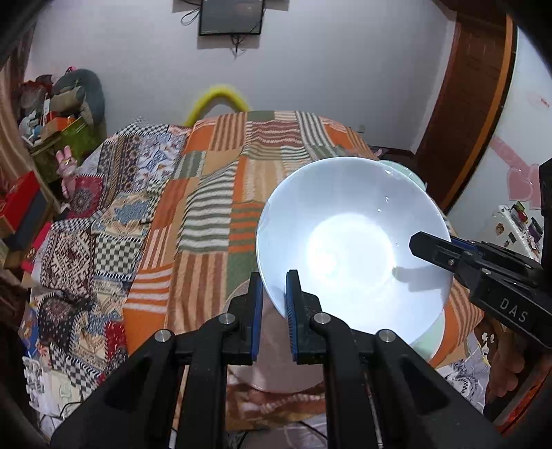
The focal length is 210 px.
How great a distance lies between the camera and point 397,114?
167.0cm

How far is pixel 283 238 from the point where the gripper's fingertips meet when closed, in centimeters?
2.8

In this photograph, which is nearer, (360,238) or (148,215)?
(360,238)

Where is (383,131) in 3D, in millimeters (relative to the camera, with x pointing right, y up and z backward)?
(1089, 936, -1818)

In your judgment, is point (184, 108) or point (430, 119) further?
point (430, 119)

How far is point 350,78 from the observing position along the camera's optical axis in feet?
4.394

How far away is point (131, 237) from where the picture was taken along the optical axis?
1.570 ft

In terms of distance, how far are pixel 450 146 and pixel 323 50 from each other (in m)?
1.507

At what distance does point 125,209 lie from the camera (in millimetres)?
545

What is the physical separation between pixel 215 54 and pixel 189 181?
3.670 ft

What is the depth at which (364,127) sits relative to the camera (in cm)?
175.0

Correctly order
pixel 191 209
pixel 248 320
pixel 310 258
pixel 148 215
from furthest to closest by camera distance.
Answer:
pixel 148 215, pixel 191 209, pixel 310 258, pixel 248 320

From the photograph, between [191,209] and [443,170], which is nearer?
[191,209]

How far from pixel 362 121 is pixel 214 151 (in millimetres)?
1618

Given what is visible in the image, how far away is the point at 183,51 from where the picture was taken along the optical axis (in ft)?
3.077

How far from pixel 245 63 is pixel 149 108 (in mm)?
745

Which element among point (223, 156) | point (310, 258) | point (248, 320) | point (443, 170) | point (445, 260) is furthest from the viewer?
point (443, 170)

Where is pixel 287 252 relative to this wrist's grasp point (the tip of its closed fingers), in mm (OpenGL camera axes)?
(8, 15, -13)

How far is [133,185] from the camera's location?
64.4cm

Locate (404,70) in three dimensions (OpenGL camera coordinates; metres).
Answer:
(1.174, 1.397, -1.296)

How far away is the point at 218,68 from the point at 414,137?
216.8 cm

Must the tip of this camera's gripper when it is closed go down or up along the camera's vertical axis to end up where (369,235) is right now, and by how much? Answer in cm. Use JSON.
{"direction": "up", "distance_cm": 2.4}

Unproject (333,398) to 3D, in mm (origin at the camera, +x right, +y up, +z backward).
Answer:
(16, -48, -42)

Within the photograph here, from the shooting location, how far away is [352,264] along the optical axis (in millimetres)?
161

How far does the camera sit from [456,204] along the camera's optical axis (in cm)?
110.5

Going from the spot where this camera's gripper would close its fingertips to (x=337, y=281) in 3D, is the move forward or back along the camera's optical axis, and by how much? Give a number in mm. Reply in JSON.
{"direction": "forward", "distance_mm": 23}

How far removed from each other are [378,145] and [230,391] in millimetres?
2328
